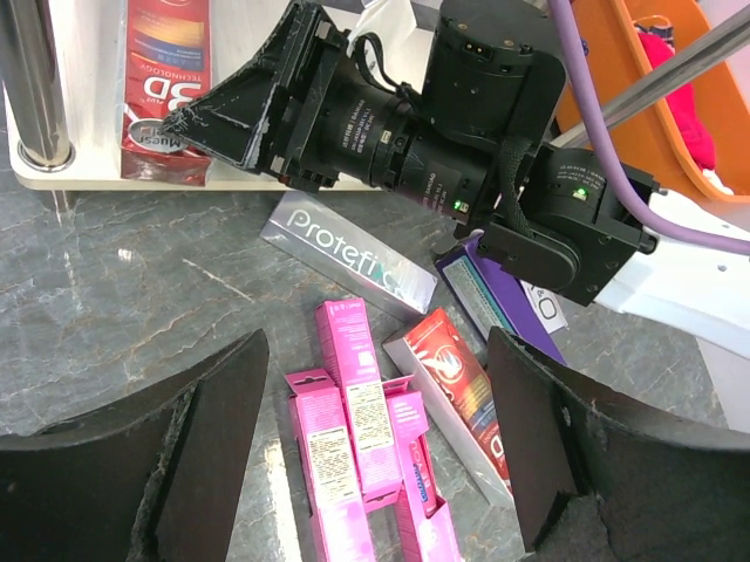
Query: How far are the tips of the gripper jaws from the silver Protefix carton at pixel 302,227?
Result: 10.6 inches
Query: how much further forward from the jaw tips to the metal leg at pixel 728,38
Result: 11.0 inches
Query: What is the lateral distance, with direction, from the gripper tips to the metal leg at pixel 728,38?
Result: right 10.4 inches
